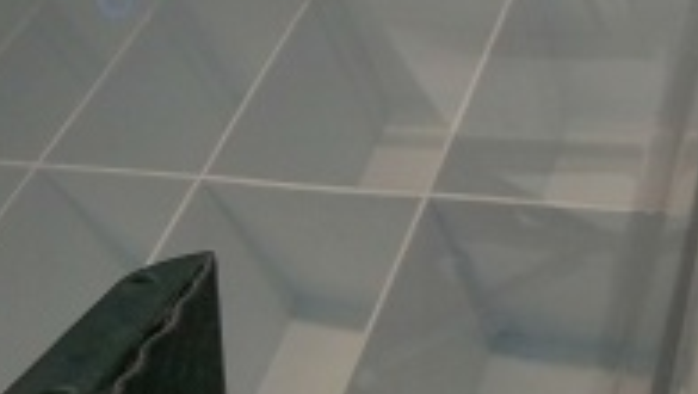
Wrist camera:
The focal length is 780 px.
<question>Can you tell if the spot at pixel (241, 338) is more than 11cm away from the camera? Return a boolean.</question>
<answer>True</answer>
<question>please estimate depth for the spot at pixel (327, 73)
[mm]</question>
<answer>227mm</answer>
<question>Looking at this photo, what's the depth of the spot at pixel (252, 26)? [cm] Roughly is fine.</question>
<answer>26cm</answer>
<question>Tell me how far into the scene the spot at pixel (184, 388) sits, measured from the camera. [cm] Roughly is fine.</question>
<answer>9cm</answer>
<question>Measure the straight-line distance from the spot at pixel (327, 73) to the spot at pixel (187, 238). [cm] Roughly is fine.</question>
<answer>7cm</answer>
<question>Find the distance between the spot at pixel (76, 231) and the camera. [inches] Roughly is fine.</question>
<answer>9in</answer>
